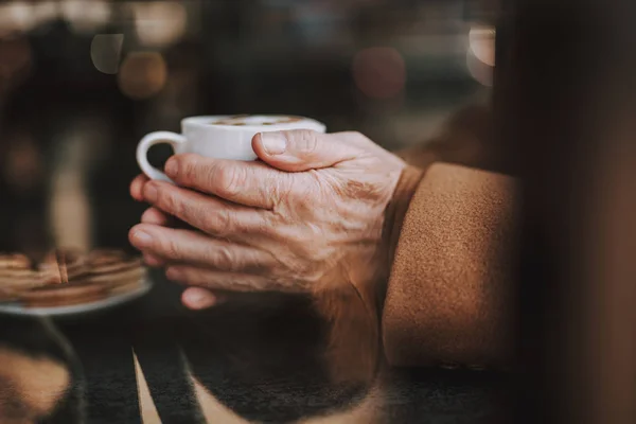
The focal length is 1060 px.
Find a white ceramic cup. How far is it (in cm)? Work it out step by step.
Pixel: (217, 138)
Opposite edges: (137, 153), (321, 123)
Size in the image = √((321 − 137)² + (153 − 123)²) = 186 px
Real size ≈ 12.0 cm
Distance from the camera = focal length × real size ÷ size in the image = 1060 × 12.0 ÷ 186 = 68.4 cm
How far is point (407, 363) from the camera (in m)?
0.641
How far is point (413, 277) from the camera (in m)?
0.650
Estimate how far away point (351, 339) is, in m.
0.672
